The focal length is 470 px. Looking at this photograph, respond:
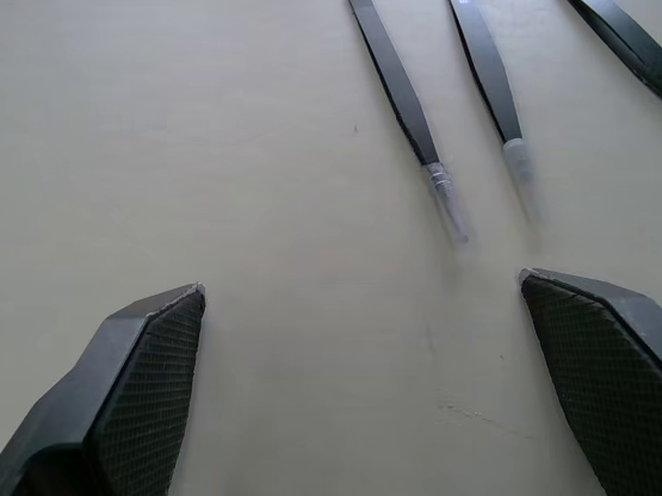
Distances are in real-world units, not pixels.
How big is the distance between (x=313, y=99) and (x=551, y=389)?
9.5 centimetres

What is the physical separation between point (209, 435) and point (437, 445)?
0.04 metres

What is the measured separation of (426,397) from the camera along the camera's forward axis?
9.5cm

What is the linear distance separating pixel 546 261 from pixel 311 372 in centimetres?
5.8

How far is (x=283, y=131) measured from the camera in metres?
0.13

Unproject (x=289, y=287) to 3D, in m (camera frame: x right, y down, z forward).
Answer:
(-0.009, 0.009, 0.105)

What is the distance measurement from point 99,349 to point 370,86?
0.341 ft

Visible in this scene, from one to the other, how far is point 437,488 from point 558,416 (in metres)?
0.03

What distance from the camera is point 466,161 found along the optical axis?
12.2cm

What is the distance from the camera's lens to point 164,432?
0.07 metres

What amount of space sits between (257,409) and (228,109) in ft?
0.27

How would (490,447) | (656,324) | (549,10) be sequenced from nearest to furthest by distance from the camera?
(656,324)
(490,447)
(549,10)

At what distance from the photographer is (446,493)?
8.6 cm

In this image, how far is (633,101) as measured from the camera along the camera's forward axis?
5.22 inches

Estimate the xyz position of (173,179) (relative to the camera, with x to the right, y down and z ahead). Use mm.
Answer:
(-41, -18, 120)

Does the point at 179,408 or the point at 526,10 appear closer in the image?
the point at 179,408

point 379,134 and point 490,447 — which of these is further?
point 379,134

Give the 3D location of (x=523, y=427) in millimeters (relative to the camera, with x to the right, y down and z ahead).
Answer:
(37, 34, 90)

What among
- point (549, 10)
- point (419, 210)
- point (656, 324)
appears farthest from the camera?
point (549, 10)

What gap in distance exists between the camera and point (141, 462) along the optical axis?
0.220 ft

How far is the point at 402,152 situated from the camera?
0.407 ft

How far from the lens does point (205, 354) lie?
9.8cm
